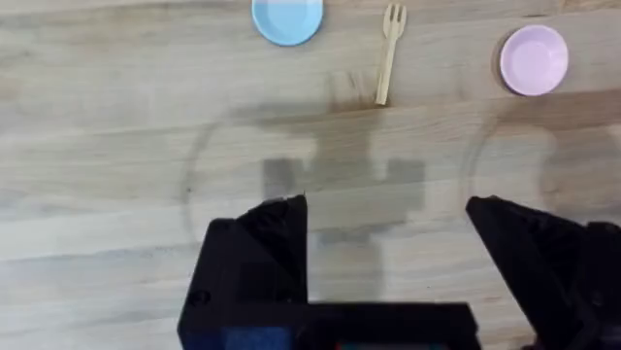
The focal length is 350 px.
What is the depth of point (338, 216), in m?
0.431
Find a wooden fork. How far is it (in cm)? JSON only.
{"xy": [395, 15], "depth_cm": 40.7}
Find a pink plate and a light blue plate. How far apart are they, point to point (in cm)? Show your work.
Pink plate: pixel (534, 53), depth ≈ 41.1 cm
Light blue plate: pixel (287, 18), depth ≈ 39.8 cm
Gap in the image plane ≈ 28.8 cm
Depth gap = 41.1 - 39.8 = 1.3 cm
Distance = sqrt(gap in the image plane^2 + depth gap^2) = sqrt(28.8^2 + 1.3^2) = 28.8 cm
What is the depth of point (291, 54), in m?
0.409
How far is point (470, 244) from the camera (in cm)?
44.0
